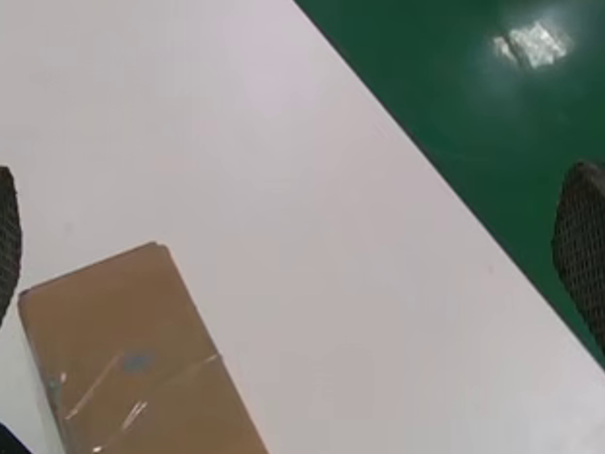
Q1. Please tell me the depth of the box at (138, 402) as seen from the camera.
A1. 239 mm

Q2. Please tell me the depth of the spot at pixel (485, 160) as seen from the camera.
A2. 1497 mm

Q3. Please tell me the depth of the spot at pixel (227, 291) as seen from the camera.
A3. 532 mm

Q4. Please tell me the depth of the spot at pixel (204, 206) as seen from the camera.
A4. 563 mm

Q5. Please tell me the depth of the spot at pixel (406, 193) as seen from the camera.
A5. 591 mm

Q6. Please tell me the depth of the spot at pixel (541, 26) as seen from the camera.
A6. 1690 mm

